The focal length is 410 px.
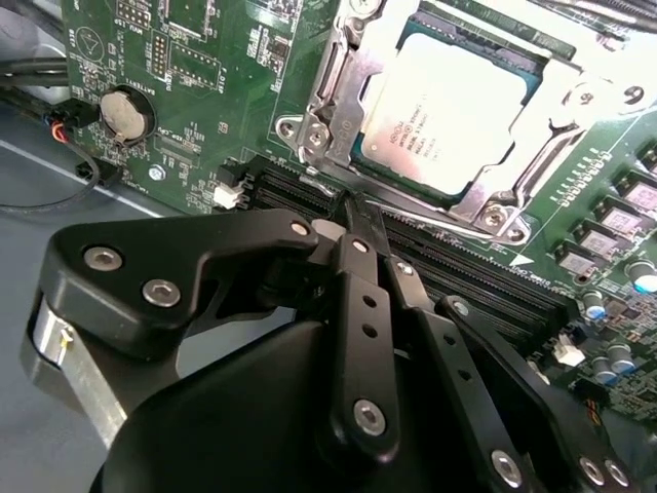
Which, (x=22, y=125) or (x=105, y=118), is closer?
(x=105, y=118)

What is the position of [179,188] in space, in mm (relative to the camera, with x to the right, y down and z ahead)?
(-68, -25, 188)

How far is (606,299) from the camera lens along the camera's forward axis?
0.16 m

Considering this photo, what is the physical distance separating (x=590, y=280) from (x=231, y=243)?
5.45 inches

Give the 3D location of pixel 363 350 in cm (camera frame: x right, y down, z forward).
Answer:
(0.7, 2.1, 7.9)

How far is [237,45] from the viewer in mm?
142

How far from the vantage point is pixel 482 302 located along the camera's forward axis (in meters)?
0.17

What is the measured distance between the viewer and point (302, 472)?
0.06 m

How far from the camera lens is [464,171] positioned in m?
0.14

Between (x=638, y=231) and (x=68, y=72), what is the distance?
22.8 cm

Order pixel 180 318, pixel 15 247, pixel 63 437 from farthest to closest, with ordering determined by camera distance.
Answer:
1. pixel 15 247
2. pixel 63 437
3. pixel 180 318

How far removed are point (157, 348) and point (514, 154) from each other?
11.8 centimetres

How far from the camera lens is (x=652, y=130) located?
0.397 ft

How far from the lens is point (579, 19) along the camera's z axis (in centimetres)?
10.9

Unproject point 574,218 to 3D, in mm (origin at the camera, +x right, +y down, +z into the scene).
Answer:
(88, -9, 143)

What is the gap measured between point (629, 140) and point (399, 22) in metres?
0.08

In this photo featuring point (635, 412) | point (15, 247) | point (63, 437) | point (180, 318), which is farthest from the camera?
point (635, 412)

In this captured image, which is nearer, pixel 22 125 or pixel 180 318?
pixel 180 318

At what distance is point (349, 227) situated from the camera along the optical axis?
13.3 centimetres

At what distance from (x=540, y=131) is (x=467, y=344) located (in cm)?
6.9

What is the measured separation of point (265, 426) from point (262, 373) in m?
0.01

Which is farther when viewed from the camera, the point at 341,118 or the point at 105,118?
the point at 105,118

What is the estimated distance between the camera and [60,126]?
16.2 centimetres
